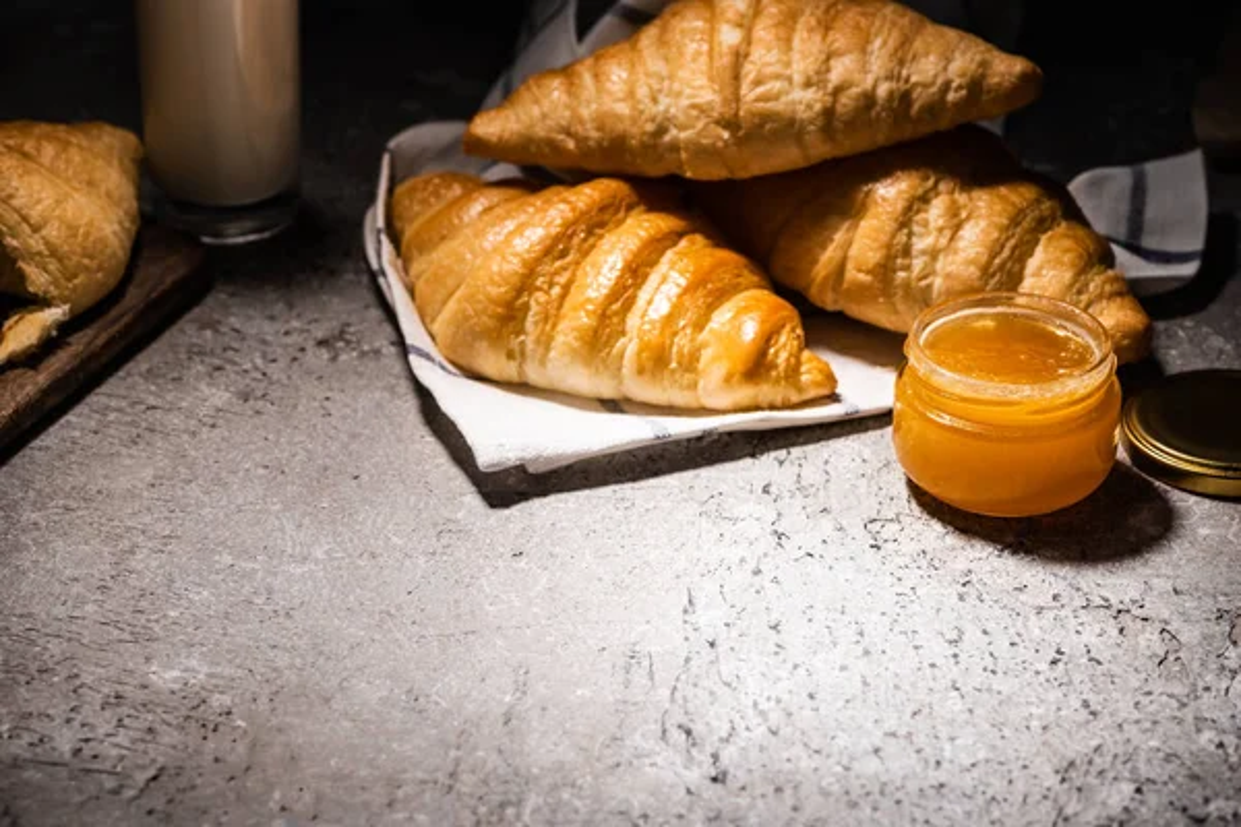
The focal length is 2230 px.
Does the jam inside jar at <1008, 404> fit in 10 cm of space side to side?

yes

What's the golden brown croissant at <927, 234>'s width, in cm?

Close to 6.1 cm.

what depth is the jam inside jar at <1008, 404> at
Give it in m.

Around 0.616 m.

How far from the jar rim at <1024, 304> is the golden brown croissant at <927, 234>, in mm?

My estimate is 47 mm.

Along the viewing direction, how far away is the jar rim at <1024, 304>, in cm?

That's 65.2 cm.

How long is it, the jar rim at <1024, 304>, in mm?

That's around 59 mm.

